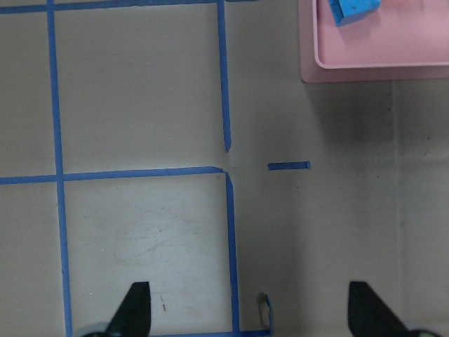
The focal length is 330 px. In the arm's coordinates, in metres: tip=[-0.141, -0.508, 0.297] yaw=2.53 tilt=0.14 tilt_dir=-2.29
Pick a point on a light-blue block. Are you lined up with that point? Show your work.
Light-blue block: at (346, 10)
Going straight down, the gripper lands at: (234, 214)
Gap right in the image ≈ 0.152 m
Gap up in the image ≈ 0.266 m
Image right, in the arm's axes = (cos(yaw), sin(yaw)) = (cos(2.53), sin(2.53)) = (-0.819, 0.574)
Image up, in the arm's axes = (-sin(yaw), cos(yaw)) = (-0.574, -0.819)
Move = gap right * image right + gap up * image up = 0.152 * (-0.819, 0.574) + 0.266 * (-0.574, -0.819) = (-0.277, -0.131) m
New position = tip + move = (-0.141, -0.508) + (-0.277, -0.131) = (-0.418, -0.639) m
Length of the move = sqrt((-0.277)^2 + (-0.131)^2) = 0.306 m
Lined up (within 0.02 m)? 0.306 >= 0.02, so no
